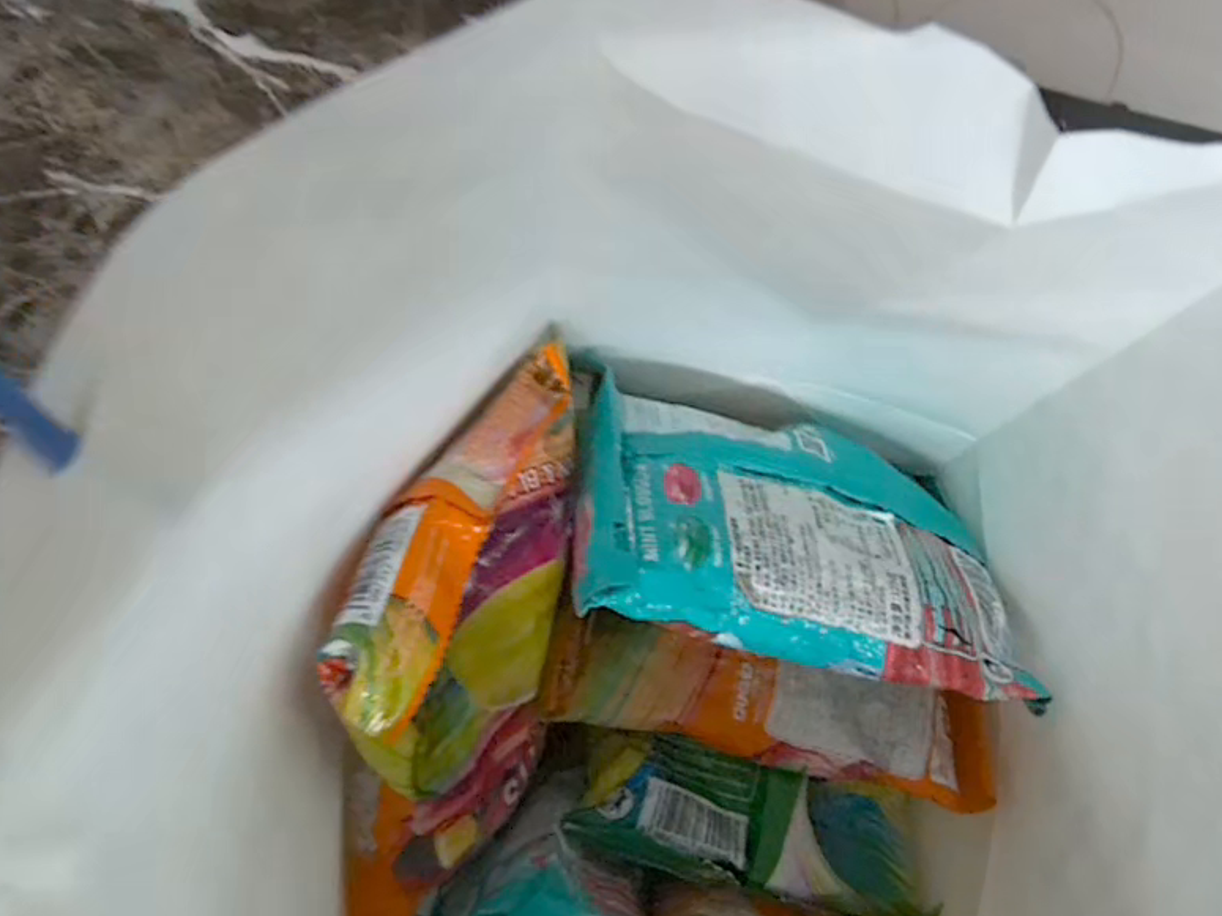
Q1. Please estimate the real-world length of the green packet at (x=705, y=815), taking its longest visible dimension.
A) 11.2 cm B) 2.3 cm C) 24.5 cm D) 5.1 cm
A1. A) 11.2 cm

Q2. how far between the teal snack packet at (x=768, y=539) and the green packet at (x=705, y=815)
A) 9.1 cm B) 19.8 cm
A2. A) 9.1 cm

Q3. Give me the range from the camera to the teal snack packet at (x=768, y=539).
A) 55.1 cm B) 29.0 cm
A3. B) 29.0 cm

Q4. I'd like the distance from the camera to the green packet at (x=705, y=815).
A) 32.8 cm B) 19.0 cm C) 56.8 cm
A4. A) 32.8 cm

